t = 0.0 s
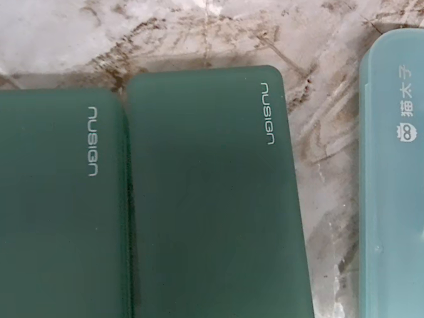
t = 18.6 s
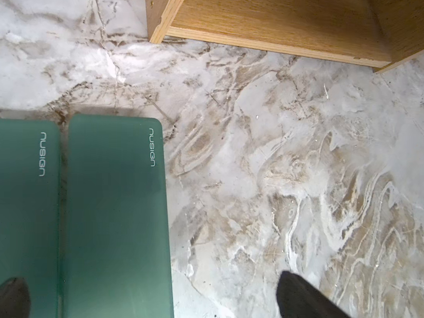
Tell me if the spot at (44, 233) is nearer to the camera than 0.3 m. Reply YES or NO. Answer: YES
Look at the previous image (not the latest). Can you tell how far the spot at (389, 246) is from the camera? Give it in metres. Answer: It's about 0.185 m away.
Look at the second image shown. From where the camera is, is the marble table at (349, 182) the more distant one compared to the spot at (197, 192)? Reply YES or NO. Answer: YES
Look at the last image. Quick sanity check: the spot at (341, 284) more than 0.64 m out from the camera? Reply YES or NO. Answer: NO
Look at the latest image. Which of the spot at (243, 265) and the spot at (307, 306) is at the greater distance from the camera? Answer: The spot at (243, 265), by depth.
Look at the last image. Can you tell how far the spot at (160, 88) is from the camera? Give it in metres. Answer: I'd say 0.224 m.
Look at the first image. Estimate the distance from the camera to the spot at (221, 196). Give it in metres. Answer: Close to 0.182 m.
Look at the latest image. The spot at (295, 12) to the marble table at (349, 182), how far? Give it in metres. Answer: About 0.182 m, straight-line.
